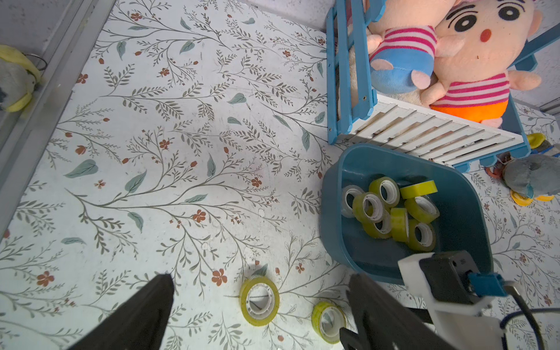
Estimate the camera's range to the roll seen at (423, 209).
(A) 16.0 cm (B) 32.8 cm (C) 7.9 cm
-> B
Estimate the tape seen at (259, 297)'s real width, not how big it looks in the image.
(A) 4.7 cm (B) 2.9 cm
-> A
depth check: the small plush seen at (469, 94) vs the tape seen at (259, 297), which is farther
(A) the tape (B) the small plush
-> B
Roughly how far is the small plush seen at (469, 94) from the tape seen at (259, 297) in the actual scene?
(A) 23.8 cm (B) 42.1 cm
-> B
